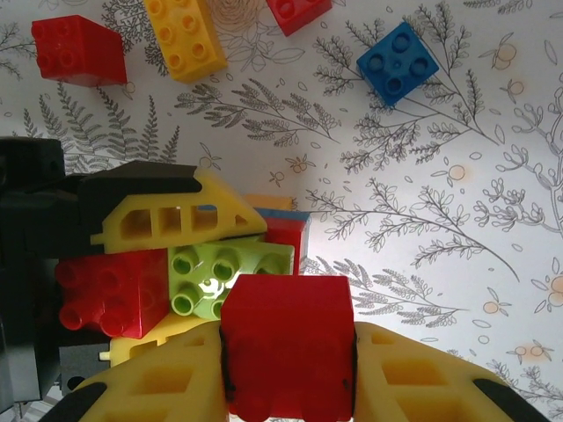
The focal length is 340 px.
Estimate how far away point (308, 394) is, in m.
0.080
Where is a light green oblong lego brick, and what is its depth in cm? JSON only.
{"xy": [220, 272], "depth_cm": 12.9}
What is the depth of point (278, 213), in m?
0.172
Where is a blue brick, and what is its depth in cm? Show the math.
Position in the image: (397, 61)
Edges: (379, 41), (415, 87)
Size in pixels = √((415 − 379)² + (87 − 41)²) = 58 px
True size ≈ 3.1 cm
Distance = focal length × true size / size in pixels = 340 × 3.1 / 58 = 18.2 cm
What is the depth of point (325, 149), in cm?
21.7
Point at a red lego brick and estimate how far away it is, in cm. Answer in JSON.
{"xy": [288, 338], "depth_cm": 7.9}
